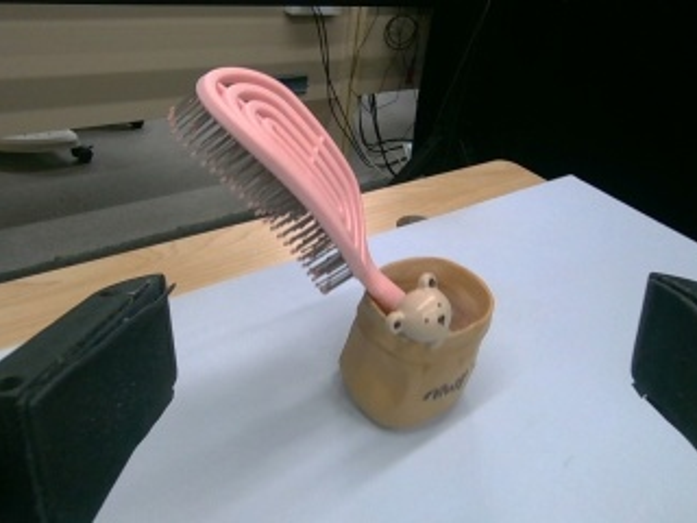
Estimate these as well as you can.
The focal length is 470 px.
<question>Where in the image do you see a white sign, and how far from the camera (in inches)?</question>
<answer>I can't spot any white sign.</answer>
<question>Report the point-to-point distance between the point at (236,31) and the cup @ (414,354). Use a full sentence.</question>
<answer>The cup @ (414,354) lies at a distance from the point at (236,31) of about 52.4 in.</answer>
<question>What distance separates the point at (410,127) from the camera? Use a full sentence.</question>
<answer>The distance from the camera to the point at (410,127) is 81.7 in.</answer>
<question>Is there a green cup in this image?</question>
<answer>No</answer>
